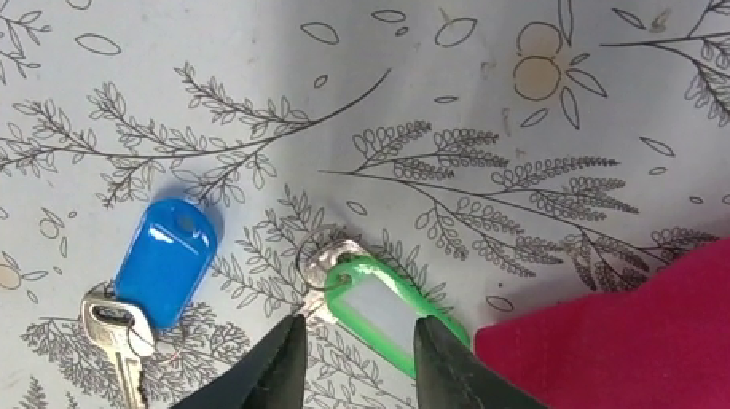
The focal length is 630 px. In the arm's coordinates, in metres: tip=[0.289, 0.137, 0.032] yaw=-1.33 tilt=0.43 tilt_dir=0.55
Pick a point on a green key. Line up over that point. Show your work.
Green key: at (388, 314)
Spot straight below the gripper: (375, 278)
Error right in the picture ≈ 0.003 m
Error up in the picture ≈ -0.012 m
Picture right, in the arm's axes = (cos(yaw), sin(yaw)) = (cos(-1.33), sin(-1.33)) = (0.238, -0.971)
Picture up, in the arm's axes = (-sin(yaw), cos(yaw)) = (0.971, 0.238)
Move = error right × picture right + error up × picture up = 0.003 × (0.238, -0.971) + (-0.012) × (0.971, 0.238) = (-0.011, -0.006) m
New position = tip + move = (0.289, 0.137) + (-0.011, -0.006) = (0.278, 0.131) m
Length of the move = √((-0.011)² + (-0.006)²) = 0.013 m
Lined up before moving (within 0.02 m)? 0.013 < 0.02, so yes
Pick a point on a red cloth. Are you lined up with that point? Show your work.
Red cloth: at (692, 323)
Spot straight below the gripper: (375, 278)
Error right in the picture ≈ 0.076 m
Error up in the picture ≈ 0.004 m
Picture right, in the arm's axes = (cos(yaw), sin(yaw)) = (cos(-1.33), sin(-1.33)) = (0.238, -0.971)
Picture up, in the arm's axes = (-sin(yaw), cos(yaw)) = (0.971, 0.238)
Move = error right × picture right + error up × picture up = 0.076 × (0.238, -0.971) + 0.004 × (0.971, 0.238) = (0.022, -0.073) m
New position = tip + move = (0.289, 0.137) + (0.022, -0.073) = (0.311, 0.064) m
Length of the move = √(0.022² + (-0.073)²) = 0.076 m
Lined up (within 0.02 m)? 0.076 ≥ 0.02, so no
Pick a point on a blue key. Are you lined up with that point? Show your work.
Blue key: at (166, 263)
Spot straight below the gripper: (375, 278)
Error right in the picture ≈ -0.058 m
Error up in the picture ≈ 0.004 m
Picture right, in the arm's axes = (cos(yaw), sin(yaw)) = (cos(-1.33), sin(-1.33)) = (0.238, -0.971)
Picture up, in the arm's axes = (-sin(yaw), cos(yaw)) = (0.971, 0.238)
Move = error right × picture right + error up × picture up = -0.058 × (0.238, -0.971) + 0.004 × (0.971, 0.238) = (-0.010, 0.057) m
New position = tip + move = (0.289, 0.137) + (-0.010, 0.057) = (0.279, 0.194) m
Length of the move = √((-0.010)² + 0.057²) = 0.058 m
Lined up (within 0.02 m)? 0.058 ≥ 0.02, so no
